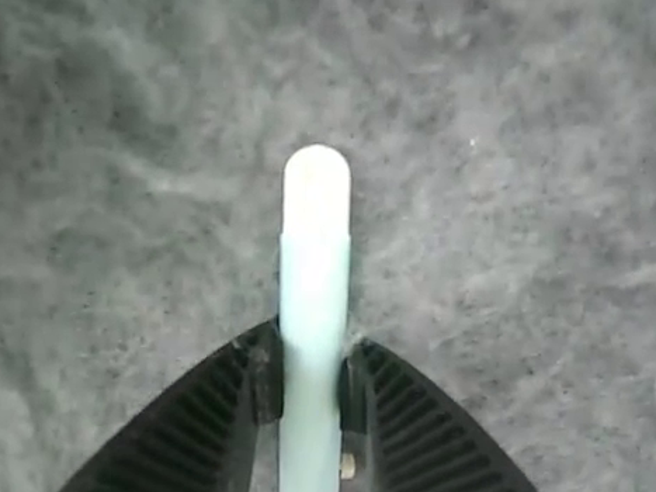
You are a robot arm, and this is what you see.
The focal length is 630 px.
How far is the point at <561, 291> from me, looking through this camera?
1. 5.3 inches 2. 2.7 inches 3. 3.8 inches
1. 5.3 inches
Depth to the point at <287, 405>, please.
1. 5.1 inches 2. 9.2 inches
1. 5.1 inches
I want to know how far the point at <624, 464> is from the camera.
1. 2.8 inches 2. 5.8 inches
2. 5.8 inches
Camera-to-point at <381, 152> range?
1. 9.2 inches 2. 5.0 inches 3. 16.7 inches 4. 2.8 inches
2. 5.0 inches
the depth at the point at <9, 33>?
1. 10.1 inches 2. 4.8 inches
2. 4.8 inches
